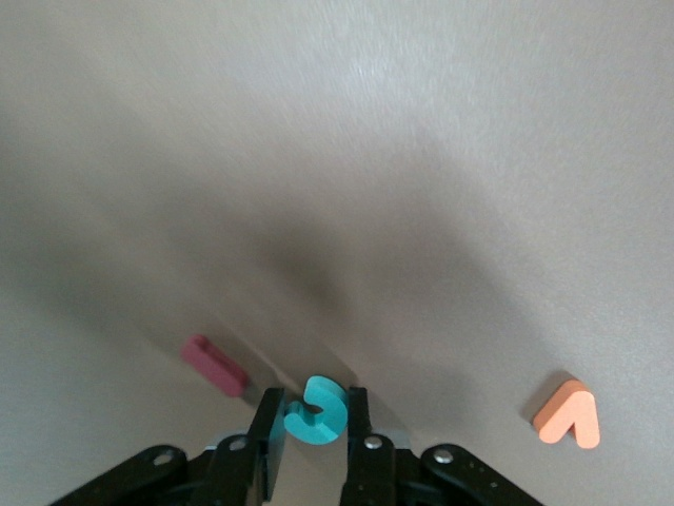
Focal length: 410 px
Query: Depth reading at pixel column 429, row 372 (inches)? No need to be exact.
Result: Approximately 6 in.
Query: Report the depth value at pixel column 448, row 119. Report lengths in inches. No need to be exact.
Result: Approximately 5 in.
Query: Give me the range from the camera to pixel column 428, row 82. Report lengths in inches. No need to be exact.
Result: Approximately 5 in.
Query: From where the camera stands, is pixel column 167, row 299 or pixel column 442, row 482 closer?
Result: Pixel column 442, row 482.
Query: If you stretched a string from pixel column 552, row 477 straight to pixel column 448, row 119, how long would it be (inches)? No need to be exact.
Result: Approximately 6 in.
